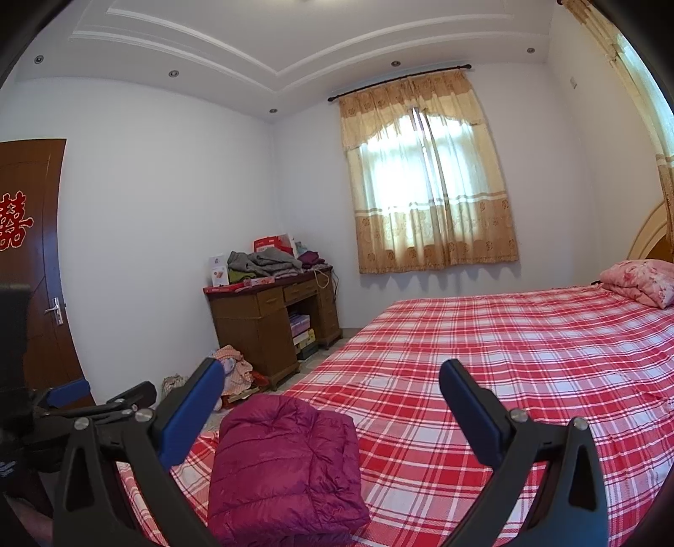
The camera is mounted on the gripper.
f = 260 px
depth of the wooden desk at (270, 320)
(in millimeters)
1851 millimeters
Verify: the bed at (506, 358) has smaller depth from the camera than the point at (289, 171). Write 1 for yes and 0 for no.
1
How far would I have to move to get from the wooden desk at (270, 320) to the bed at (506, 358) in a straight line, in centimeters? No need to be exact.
157 centimeters
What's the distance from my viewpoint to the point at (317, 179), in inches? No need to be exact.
104 inches
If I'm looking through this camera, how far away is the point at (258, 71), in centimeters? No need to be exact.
180 centimeters
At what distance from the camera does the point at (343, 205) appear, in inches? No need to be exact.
101 inches
